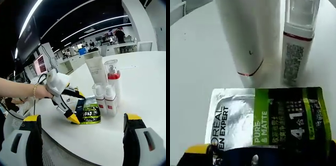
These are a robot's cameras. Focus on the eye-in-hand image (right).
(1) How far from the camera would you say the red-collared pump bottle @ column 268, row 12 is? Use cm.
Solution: around 11.0 cm
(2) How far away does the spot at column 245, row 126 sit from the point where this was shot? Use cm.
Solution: around 12.6 cm
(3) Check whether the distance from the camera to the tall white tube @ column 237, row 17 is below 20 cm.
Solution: yes
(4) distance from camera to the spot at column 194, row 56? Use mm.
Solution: around 242 mm
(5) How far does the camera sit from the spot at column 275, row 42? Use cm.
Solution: around 15.3 cm
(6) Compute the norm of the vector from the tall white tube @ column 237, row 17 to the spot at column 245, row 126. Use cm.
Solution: around 11.4 cm
